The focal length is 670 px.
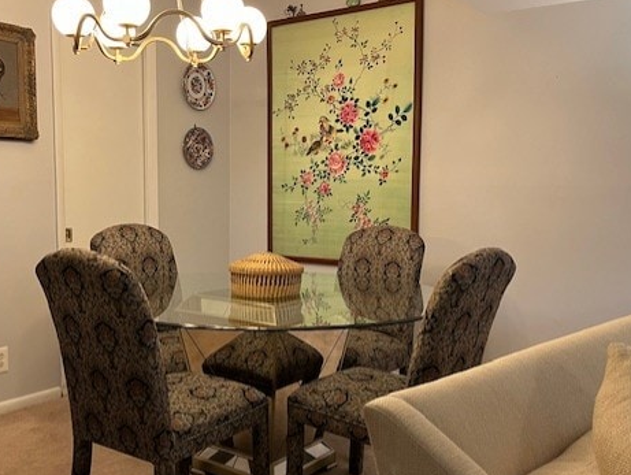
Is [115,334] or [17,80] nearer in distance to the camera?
[115,334]

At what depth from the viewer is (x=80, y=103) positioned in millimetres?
3428

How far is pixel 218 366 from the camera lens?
8.60 feet

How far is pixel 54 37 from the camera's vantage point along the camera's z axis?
10.7ft

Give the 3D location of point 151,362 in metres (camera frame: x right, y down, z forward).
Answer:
(-0.45, 0.34, 1.80)

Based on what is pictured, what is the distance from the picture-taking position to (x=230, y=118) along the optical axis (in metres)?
4.38

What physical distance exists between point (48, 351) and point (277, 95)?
1998 millimetres

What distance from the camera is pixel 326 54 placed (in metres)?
3.90

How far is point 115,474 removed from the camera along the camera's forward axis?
8.43 feet

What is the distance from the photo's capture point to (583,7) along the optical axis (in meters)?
3.10

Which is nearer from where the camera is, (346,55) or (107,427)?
(107,427)

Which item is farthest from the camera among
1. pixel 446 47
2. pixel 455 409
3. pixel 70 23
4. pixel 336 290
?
pixel 446 47

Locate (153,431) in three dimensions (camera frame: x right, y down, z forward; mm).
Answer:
(-457, 550, 1858)

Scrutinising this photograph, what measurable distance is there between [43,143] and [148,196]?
0.74 meters

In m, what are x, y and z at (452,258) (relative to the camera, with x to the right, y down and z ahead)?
(0.72, 0.11, 3.57)

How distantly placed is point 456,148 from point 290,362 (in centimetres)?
157

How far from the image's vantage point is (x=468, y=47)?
3.44 m

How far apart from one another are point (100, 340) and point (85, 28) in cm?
118

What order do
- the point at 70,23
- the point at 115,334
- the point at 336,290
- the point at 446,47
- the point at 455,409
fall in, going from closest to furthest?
the point at 455,409 < the point at 115,334 < the point at 70,23 < the point at 336,290 < the point at 446,47

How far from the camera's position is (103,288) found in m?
1.76

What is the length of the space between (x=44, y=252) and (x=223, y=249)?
134 cm

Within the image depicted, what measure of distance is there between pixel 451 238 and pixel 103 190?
6.20ft

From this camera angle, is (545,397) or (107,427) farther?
(107,427)
